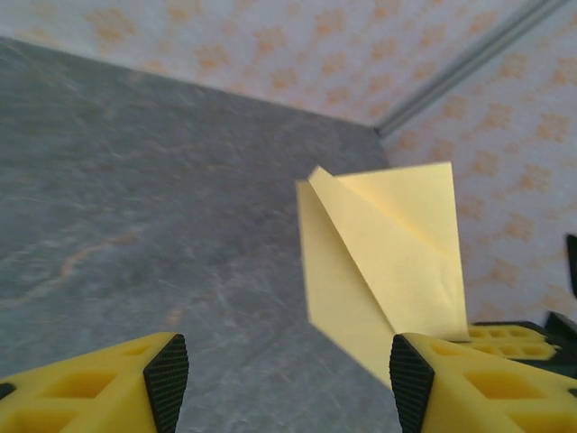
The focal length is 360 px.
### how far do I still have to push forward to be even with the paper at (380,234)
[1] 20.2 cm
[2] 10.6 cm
2

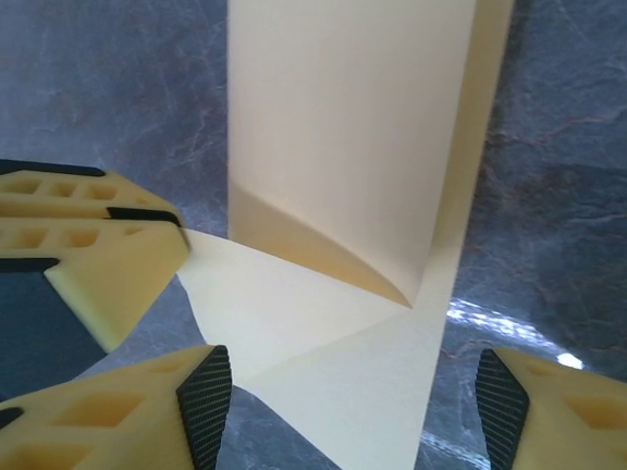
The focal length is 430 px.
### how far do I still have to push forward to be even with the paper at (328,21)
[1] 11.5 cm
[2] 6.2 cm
2

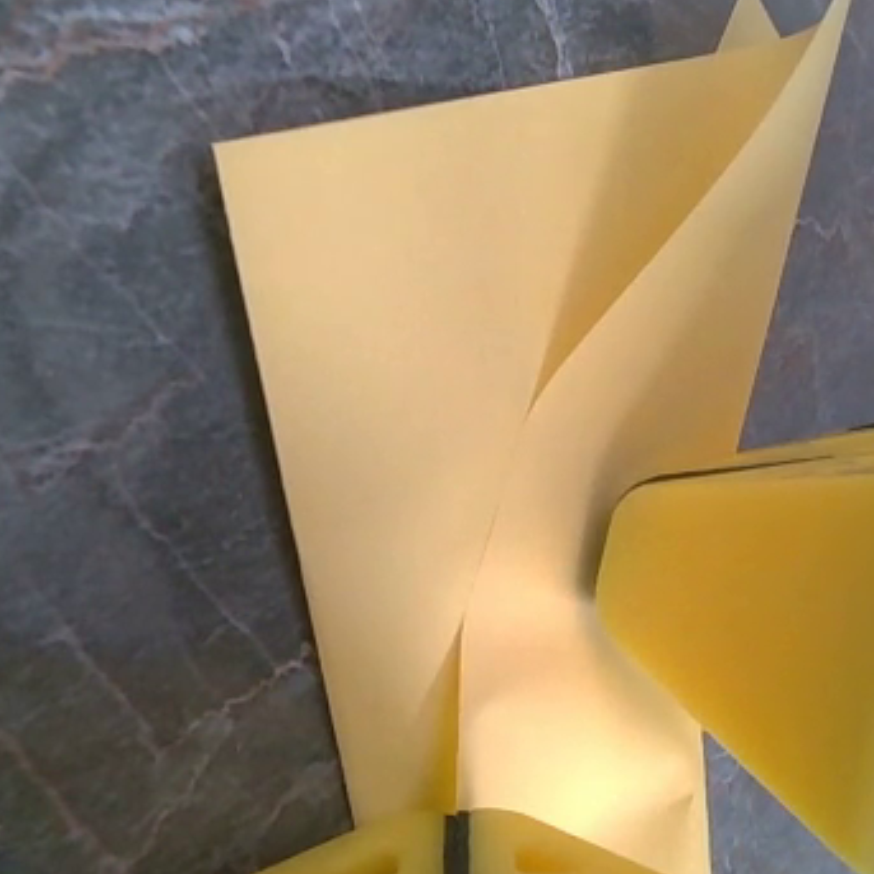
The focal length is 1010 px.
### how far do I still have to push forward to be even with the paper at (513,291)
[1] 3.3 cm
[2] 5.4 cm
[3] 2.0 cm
3

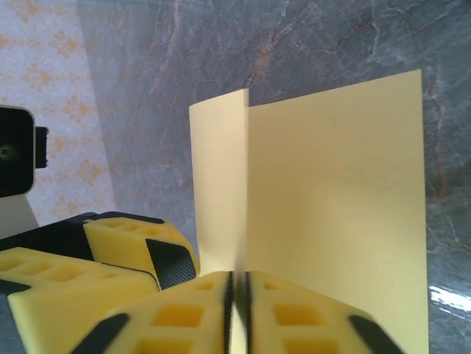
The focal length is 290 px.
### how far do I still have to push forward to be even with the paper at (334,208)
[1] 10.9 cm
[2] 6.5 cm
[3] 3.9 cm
3

